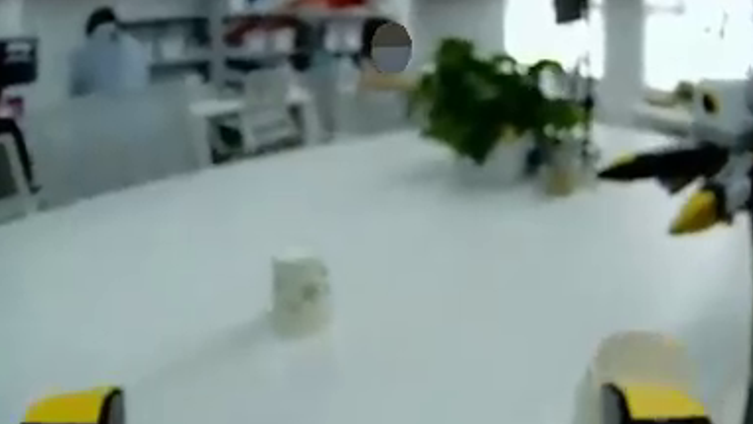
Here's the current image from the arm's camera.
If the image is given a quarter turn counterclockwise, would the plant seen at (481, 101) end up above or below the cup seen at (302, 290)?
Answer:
Above
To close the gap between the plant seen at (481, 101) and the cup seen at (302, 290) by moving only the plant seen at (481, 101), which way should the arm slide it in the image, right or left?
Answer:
Left
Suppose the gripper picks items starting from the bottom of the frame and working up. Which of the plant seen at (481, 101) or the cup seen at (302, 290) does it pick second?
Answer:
The plant
